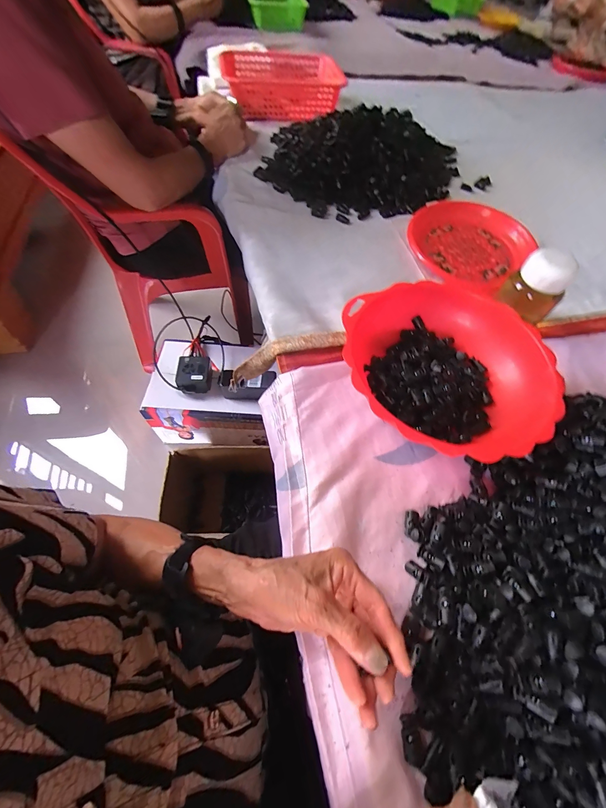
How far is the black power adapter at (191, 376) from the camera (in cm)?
76.7
